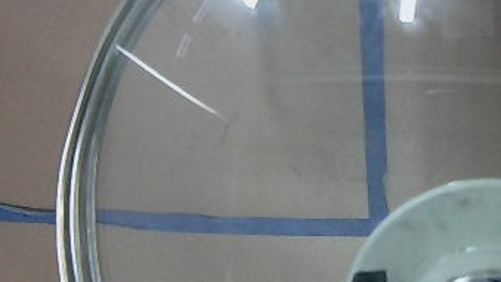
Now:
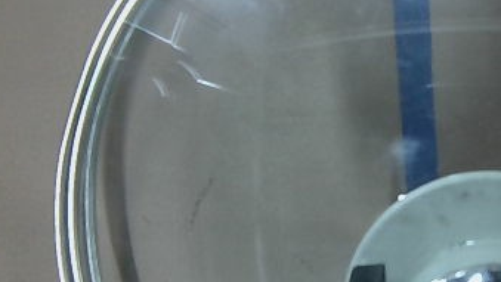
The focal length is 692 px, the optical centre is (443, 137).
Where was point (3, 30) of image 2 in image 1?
out of view
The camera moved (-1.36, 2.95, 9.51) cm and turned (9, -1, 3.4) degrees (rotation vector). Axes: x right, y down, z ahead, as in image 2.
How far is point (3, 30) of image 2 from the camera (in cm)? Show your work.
Match in image 1: out of view, so can't triangulate
Depth ≈ 20.9 cm
